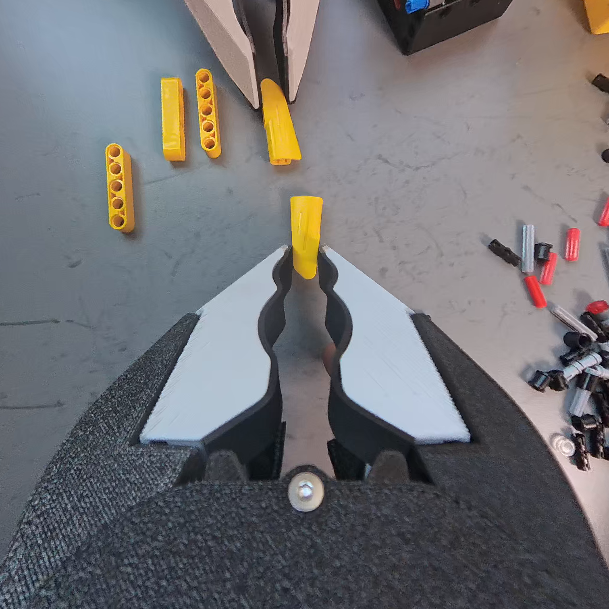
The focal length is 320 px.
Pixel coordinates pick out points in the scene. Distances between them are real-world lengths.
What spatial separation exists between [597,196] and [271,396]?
19.4cm

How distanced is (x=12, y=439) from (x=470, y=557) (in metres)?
0.18

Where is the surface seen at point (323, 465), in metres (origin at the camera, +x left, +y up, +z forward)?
(-0.008, -0.074, 0.155)

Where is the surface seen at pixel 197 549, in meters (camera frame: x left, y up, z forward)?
(0.015, -0.034, 0.048)

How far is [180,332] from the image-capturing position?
89mm

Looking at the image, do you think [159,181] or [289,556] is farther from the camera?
[159,181]

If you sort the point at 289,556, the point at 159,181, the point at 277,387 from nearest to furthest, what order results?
the point at 289,556
the point at 277,387
the point at 159,181

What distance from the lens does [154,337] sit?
0.15 meters

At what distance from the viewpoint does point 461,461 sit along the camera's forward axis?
62 mm

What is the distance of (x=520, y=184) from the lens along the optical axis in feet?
0.52

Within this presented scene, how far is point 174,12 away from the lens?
0.499 ft

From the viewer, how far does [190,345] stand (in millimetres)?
85

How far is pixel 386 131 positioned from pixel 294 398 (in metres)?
0.14

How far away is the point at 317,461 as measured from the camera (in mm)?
155

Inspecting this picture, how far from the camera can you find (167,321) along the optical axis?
0.501ft

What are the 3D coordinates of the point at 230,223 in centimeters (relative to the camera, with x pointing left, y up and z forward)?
(3.6, 3.9, 15.4)

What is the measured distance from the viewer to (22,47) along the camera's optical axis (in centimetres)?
14.9

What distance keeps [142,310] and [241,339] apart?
3.47 inches

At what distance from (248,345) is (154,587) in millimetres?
48

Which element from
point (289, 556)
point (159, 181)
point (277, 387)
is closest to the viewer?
point (289, 556)

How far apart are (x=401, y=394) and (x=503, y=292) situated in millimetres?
118
